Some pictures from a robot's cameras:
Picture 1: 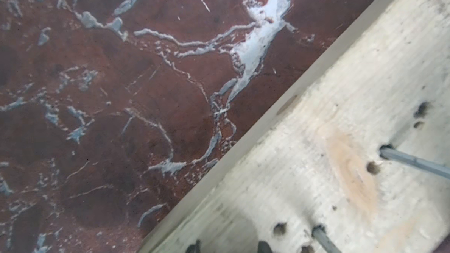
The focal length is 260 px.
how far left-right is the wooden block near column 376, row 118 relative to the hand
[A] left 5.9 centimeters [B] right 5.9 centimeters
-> B
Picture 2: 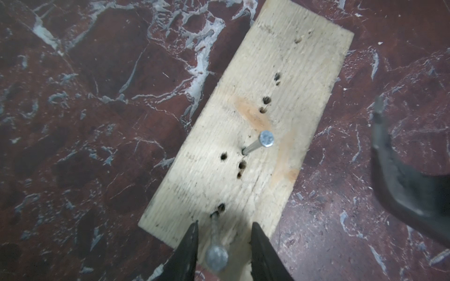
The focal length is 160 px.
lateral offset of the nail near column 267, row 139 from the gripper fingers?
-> Right 1.8 centimeters
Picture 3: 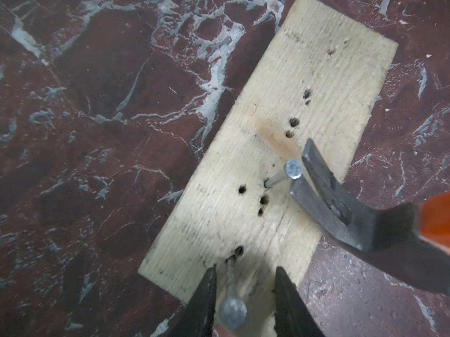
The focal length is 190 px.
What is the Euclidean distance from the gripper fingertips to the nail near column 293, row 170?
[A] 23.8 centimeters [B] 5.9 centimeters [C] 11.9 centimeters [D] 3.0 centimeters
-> B
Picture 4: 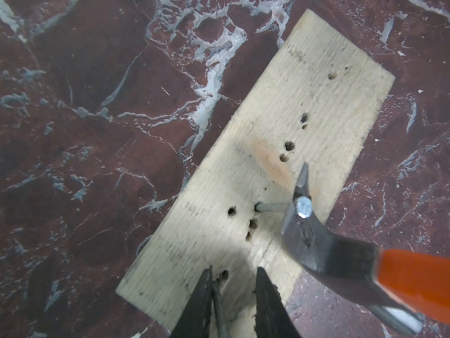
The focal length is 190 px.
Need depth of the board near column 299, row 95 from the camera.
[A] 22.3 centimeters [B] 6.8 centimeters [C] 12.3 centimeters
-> C
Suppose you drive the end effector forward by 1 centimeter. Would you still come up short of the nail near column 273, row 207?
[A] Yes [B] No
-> A
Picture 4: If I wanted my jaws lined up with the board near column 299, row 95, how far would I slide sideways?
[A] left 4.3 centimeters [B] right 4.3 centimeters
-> B
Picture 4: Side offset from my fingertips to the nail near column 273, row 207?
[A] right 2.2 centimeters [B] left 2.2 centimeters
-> A
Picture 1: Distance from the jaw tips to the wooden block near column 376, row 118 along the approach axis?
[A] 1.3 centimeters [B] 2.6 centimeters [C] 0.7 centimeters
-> B
